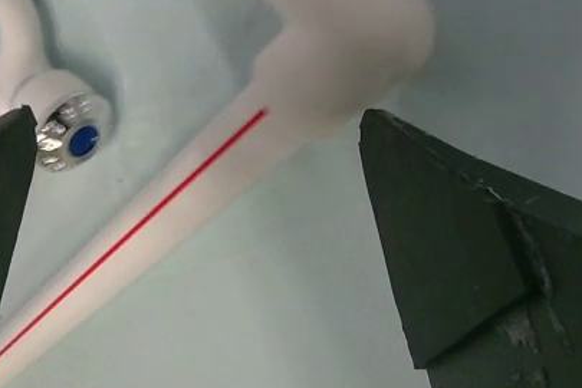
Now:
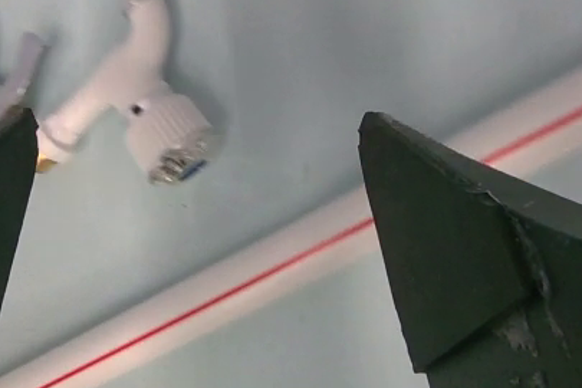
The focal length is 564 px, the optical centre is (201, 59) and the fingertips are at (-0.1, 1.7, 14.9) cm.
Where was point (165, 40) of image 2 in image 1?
[32, 24]
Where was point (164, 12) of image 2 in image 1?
[25, 1]
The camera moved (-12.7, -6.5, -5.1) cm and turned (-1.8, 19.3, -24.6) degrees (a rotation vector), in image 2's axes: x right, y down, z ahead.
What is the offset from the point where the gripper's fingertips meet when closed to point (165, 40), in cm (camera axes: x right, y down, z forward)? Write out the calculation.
Match in image 1: (32, 24)
Lens distortion: small
With the camera's turn undone = (32, 24) rotated by (1.8, -19.3, 24.6) degrees = (-161, -125)
Disparity in x = -161 - 165 = -326 px
Pixels from centre = -161 - 201 = -362 px
Depth = (focal length * move right - pixels from centre * move ahead) / disparity = (564 * (-12.7) - (-362) * (-5.1)) / (-326) = (-7162.8 - 1846.2) / (-326) = -9009 / (-326) = 27.6 cm
Right of the camera = (x - centre x) * depth / focal length = (165 - 201) * 27.6 / 564 = -1.8 cm
Down from the camera = (y - centre y) * depth / focal length = (40 - 59) * 27.6 / 564 = -0.9 cm
From the fingertips = (right, down, depth) - fingertips = (-1.8, -0.9, 27.6) - (-0.1, 1.7, 14.9) = (-1.7, -2.6, 12.7) cm
Would the fingertips close on that exact spot? no
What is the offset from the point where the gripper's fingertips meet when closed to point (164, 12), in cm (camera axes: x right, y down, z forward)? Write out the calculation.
Match in image 1: (25, 1)
Lens distortion: small
With the camera's turn undone = (25, 1) rotated by (1.8, -19.3, 24.6) degrees = (-157, -154)
Disparity in x = -157 - 164 = -321 px
Pixels from centre = -157 - 201 = -358 px
Depth = (focal length * move right - pixels from centre * move ahead) / disparity = (564 * (-12.7) - (-358) * (-5.1)) / (-321) = (-7162.8 - 1825.8) / (-321) = -8988.6 / (-321) = 28.0 cm
Right of the camera = (x - centre x) * depth / focal length = (164 - 201) * 28.0 / 564 = -1.8 cm
Down from the camera = (y - centre y) * depth / focal length = (12 - 59) * 28.0 / 564 = -2.3 cm
From the fingertips = (right, down, depth) - fingertips = (-1.8, -2.3, 28.0) - (-0.1, 1.7, 14.9) = (-1.7, -4.0, 13.1) cm
Would the fingertips close on that exact spot? no
